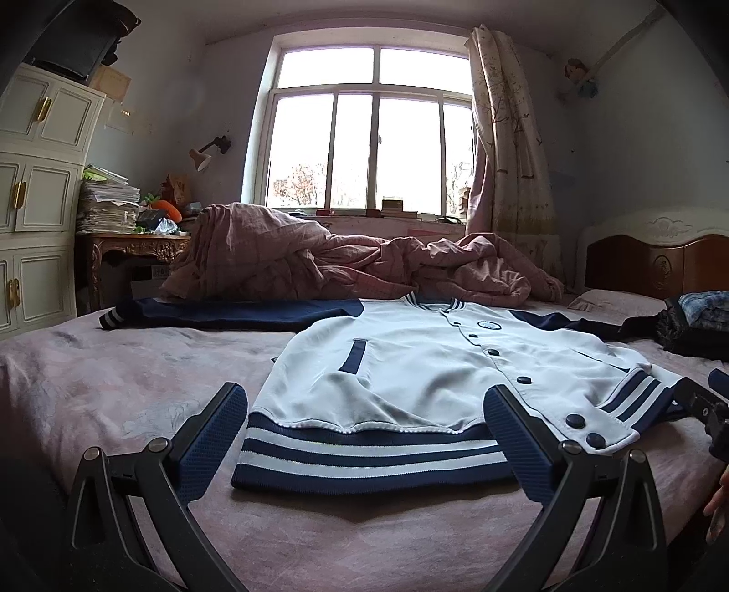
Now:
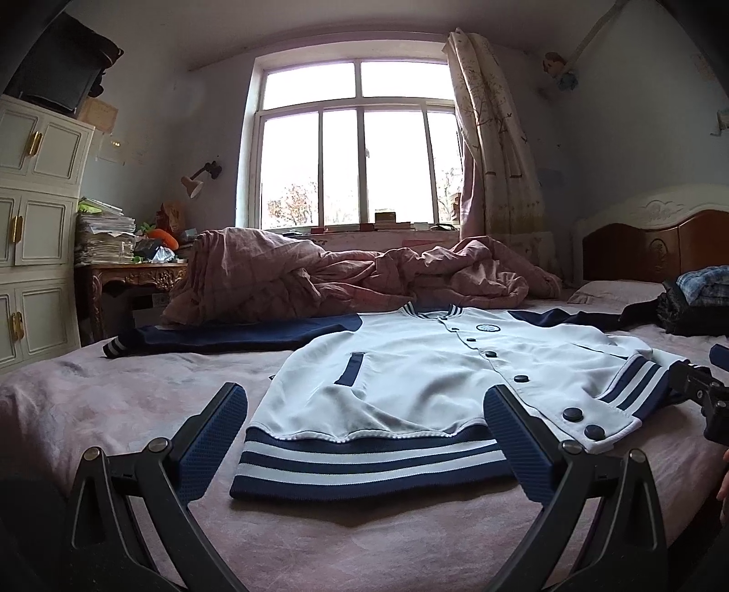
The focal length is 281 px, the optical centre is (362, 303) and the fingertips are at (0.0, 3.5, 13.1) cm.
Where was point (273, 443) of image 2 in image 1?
[276, 430]
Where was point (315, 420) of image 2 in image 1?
[319, 408]
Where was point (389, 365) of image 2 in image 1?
[392, 355]
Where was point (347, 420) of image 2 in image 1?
[353, 410]
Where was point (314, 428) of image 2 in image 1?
[319, 417]
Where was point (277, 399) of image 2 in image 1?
[279, 383]
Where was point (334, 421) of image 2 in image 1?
[339, 410]
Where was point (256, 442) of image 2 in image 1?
[259, 428]
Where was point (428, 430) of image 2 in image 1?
[434, 425]
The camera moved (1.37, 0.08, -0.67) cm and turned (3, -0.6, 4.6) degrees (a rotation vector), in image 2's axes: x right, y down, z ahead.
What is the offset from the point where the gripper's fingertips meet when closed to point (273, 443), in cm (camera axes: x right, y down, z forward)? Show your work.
Same point in image 1: (276, 430)
Lens distortion: too large to triangulate
Depth ≈ 16.8 cm
Right of the camera ≈ -6.1 cm
Down from the camera ≈ 9.6 cm
Offset = (right, down, depth) − fingertips = (-6.1, 9.6, 16.8) − (0.0, 3.5, 13.1) = (-6.1, 6.1, 3.7) cm
If I closed now, would that point be between the fingertips? no
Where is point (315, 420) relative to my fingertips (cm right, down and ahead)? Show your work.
Same point in image 1: (319, 408)
Lens distortion: too large to triangulate
Depth ≈ 20.3 cm
Right of the camera ≈ -3.7 cm
Down from the camera ≈ 9.1 cm
Offset = (right, down, depth) − fingertips = (-3.7, 9.1, 20.3) − (0.0, 3.5, 13.1) = (-3.7, 5.6, 7.2) cm
If I closed now, would that point be between the fingertips? no
